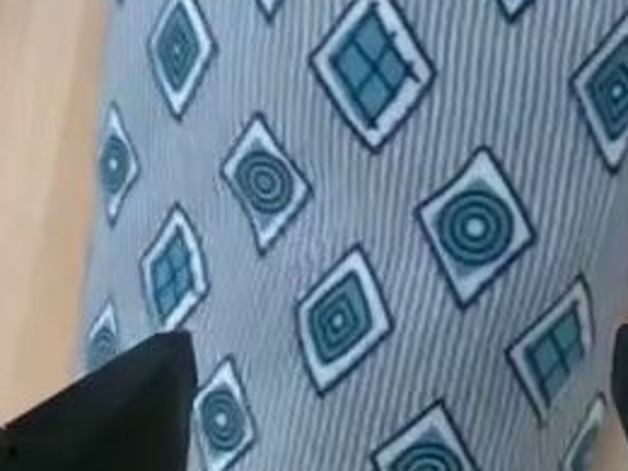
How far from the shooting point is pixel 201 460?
0.15m

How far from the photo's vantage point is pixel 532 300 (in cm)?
12.4

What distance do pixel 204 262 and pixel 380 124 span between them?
44mm

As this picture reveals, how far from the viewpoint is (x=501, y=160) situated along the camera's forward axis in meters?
0.12

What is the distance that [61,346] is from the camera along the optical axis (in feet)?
0.82

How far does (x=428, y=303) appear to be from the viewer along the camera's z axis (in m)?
0.12

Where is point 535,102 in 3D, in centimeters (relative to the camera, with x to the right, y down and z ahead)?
(3.4, -2.0, 11.8)

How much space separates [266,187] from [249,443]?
0.148 ft

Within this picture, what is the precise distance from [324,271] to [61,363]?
149 mm

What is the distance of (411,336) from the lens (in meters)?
0.12

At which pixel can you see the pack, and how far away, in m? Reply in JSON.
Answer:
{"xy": [378, 64], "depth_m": 0.122}

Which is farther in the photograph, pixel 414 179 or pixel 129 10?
pixel 129 10

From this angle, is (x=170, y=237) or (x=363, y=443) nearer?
(x=363, y=443)

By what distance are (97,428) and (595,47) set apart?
90mm

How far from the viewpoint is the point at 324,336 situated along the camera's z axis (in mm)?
131

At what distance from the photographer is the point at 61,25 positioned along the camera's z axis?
0.24 metres

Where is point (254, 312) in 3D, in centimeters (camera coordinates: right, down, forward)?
(-1.0, 1.3, 13.6)

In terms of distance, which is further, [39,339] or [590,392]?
[39,339]
